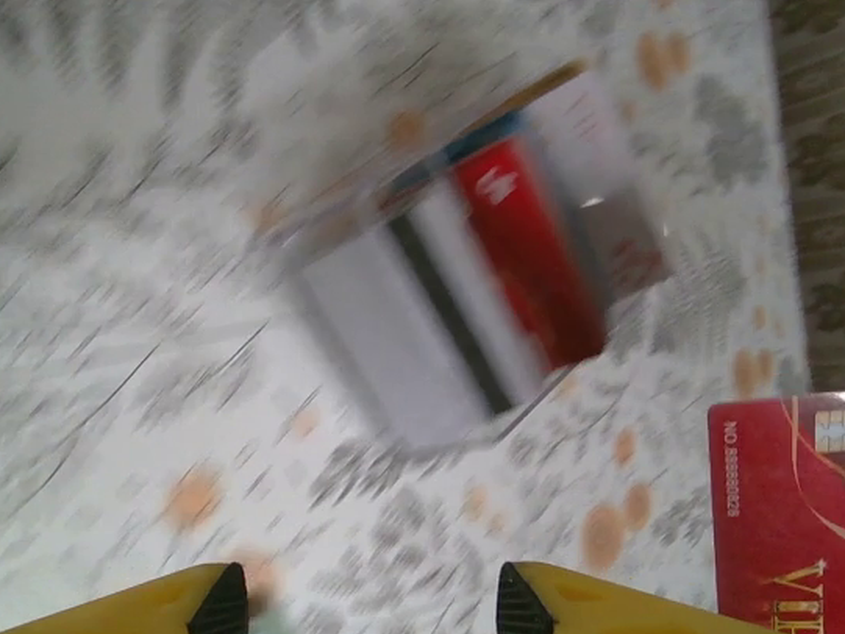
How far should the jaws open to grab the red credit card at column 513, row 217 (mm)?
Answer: 25 millimetres.
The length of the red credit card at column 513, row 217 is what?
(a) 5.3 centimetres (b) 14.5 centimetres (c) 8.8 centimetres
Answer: c
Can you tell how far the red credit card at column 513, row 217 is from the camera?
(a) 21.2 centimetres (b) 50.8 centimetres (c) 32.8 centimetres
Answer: a
